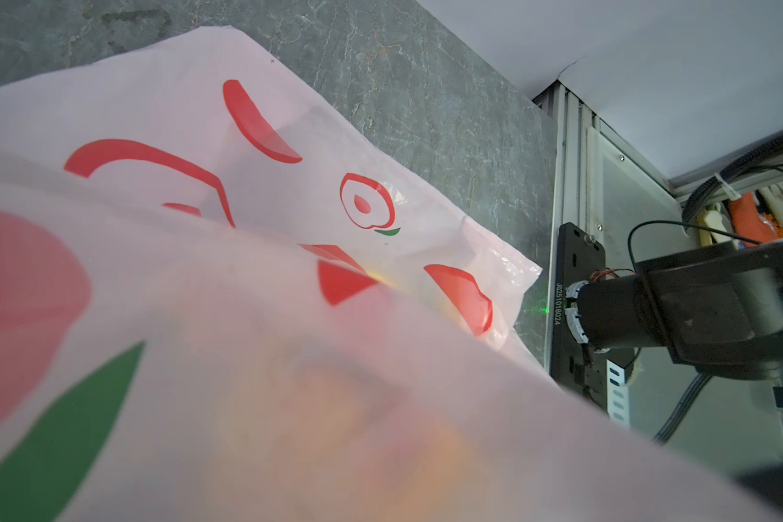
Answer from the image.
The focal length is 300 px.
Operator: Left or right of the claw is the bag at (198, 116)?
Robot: Left, as far as I can tell.
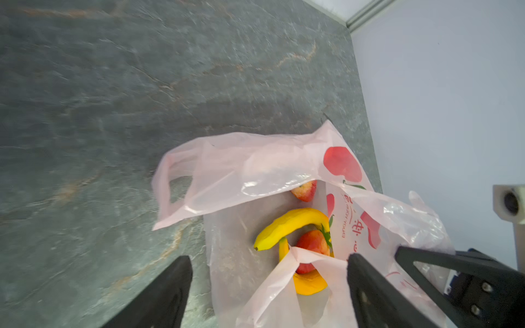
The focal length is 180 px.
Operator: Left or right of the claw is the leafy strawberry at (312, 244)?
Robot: Right, as far as I can tell.
